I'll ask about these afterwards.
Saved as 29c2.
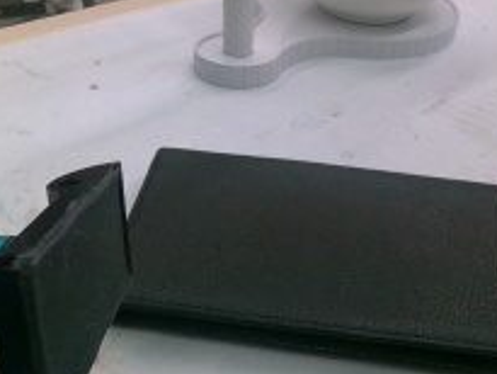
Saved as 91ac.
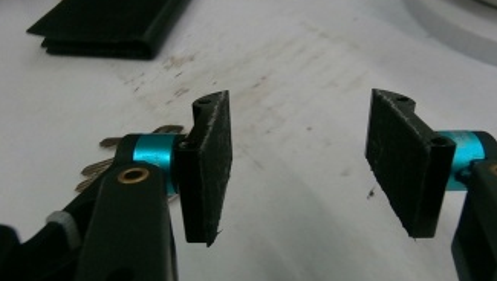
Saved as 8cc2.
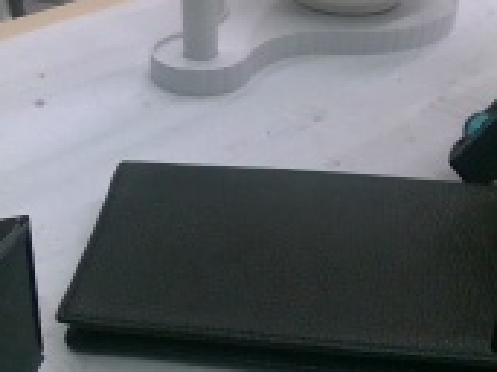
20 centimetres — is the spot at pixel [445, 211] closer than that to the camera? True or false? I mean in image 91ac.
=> True
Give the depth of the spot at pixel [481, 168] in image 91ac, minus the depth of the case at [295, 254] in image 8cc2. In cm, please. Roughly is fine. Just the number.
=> -15
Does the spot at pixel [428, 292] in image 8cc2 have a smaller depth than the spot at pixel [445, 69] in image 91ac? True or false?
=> False
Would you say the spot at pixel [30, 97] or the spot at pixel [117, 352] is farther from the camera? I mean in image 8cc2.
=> spot at pixel [30, 97]
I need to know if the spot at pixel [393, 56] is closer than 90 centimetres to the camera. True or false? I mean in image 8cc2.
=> True
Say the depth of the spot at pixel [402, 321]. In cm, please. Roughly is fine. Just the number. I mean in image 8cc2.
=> 20
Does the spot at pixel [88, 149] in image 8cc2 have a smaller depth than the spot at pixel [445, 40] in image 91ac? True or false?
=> False
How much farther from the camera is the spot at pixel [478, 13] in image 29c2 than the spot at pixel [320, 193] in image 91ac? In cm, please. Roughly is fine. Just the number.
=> 32
